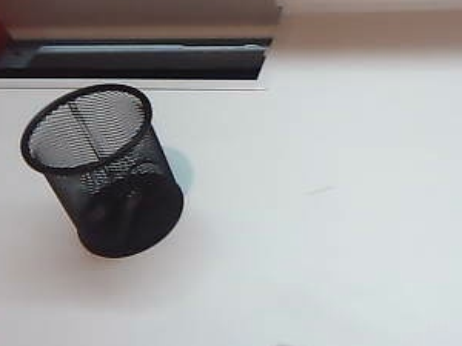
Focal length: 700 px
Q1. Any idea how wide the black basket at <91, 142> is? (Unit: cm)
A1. It's about 8.0 cm across.

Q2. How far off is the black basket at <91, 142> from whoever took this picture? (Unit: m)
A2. 0.535 m from the camera.

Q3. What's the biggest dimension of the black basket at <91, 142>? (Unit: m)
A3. That's around 0.128 m.

